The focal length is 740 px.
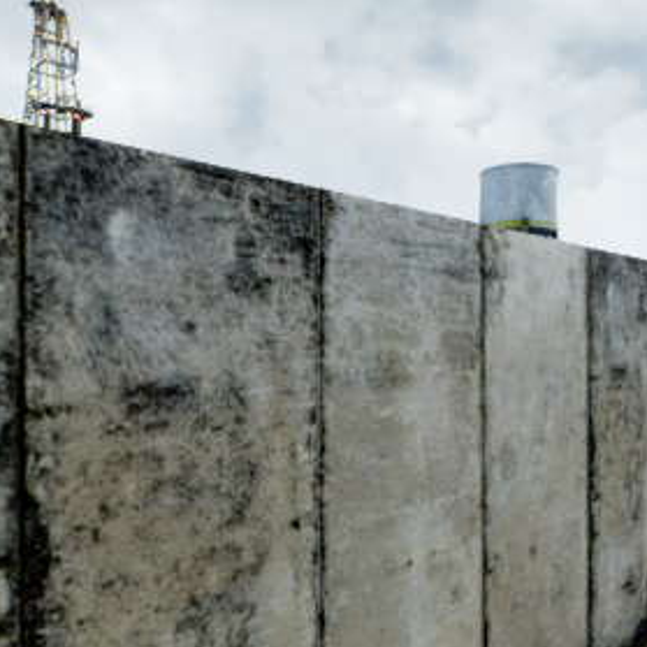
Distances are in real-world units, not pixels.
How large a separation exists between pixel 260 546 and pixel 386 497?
2.44ft

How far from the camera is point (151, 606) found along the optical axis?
8.66ft

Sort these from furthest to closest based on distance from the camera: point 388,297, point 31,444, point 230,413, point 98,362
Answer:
point 388,297
point 230,413
point 98,362
point 31,444

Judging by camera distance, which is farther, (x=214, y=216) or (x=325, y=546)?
(x=325, y=546)

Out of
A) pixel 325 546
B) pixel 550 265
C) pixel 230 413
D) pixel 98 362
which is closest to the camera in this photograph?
pixel 98 362

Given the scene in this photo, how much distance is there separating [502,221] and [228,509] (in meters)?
36.9

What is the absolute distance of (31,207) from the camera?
2.41m

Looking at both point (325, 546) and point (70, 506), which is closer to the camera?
point (70, 506)

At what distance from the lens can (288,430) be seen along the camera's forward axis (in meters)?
3.08

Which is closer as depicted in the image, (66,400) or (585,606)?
(66,400)

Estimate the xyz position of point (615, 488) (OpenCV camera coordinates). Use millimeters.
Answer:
(2109, 1187, 5097)

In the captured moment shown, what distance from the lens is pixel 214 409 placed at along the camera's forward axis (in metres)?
2.84

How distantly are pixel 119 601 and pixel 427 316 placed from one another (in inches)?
76.2

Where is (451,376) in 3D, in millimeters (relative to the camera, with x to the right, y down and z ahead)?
(680, 284, 3824)

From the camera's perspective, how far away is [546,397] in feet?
14.7

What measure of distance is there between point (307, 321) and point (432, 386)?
0.89 m

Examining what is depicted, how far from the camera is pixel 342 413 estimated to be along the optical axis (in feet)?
10.8

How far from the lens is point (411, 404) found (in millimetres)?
3607

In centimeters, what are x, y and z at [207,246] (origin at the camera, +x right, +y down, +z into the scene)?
(-42, -28, 284)

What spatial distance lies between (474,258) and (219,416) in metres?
1.80

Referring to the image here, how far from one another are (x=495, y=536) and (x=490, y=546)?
0.21 ft

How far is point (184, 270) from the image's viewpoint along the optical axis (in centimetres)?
277

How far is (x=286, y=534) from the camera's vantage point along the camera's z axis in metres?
3.05
